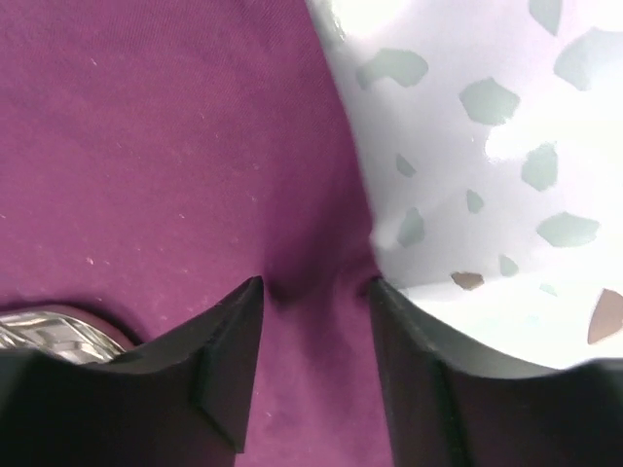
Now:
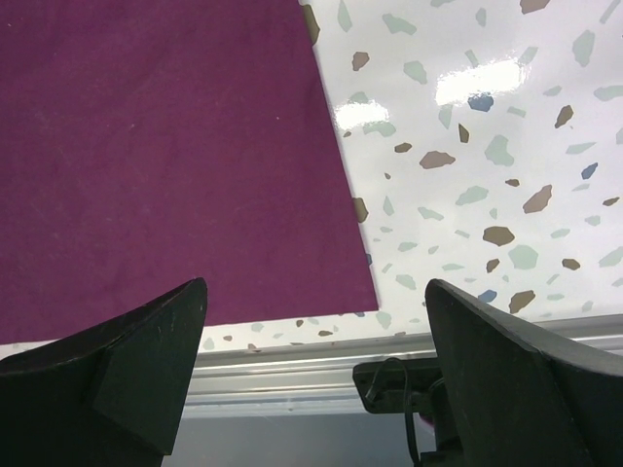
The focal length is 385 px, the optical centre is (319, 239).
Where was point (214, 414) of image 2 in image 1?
out of view
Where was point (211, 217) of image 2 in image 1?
out of view
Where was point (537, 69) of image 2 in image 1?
out of view
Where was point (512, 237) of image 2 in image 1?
out of view
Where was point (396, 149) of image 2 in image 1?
out of view
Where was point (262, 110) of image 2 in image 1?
out of view
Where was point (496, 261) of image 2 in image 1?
out of view
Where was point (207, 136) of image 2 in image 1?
out of view
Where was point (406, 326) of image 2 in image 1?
out of view
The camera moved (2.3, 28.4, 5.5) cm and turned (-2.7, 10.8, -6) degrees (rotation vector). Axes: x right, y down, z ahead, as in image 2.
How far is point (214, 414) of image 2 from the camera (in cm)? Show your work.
In image 1: out of view, so can't triangulate
Depth ≈ 45.7 cm
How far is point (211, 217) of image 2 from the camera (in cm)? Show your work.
In image 1: out of view, so can't triangulate
Depth ≈ 28.8 cm
